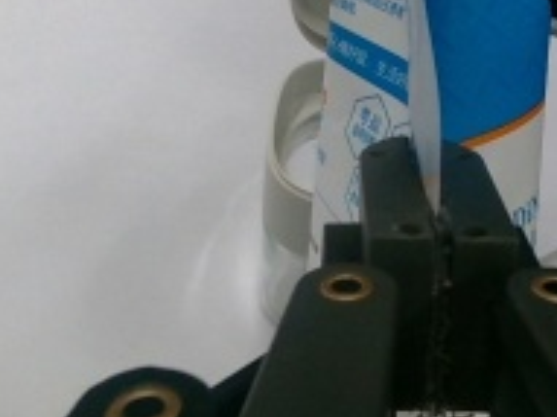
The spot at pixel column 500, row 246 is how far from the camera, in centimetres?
I'd say 8 cm.
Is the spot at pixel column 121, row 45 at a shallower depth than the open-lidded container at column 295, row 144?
No
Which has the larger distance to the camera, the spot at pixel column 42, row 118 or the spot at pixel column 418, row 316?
the spot at pixel column 42, row 118
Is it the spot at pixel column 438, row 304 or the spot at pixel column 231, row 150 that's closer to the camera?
The spot at pixel column 438, row 304 is closer.
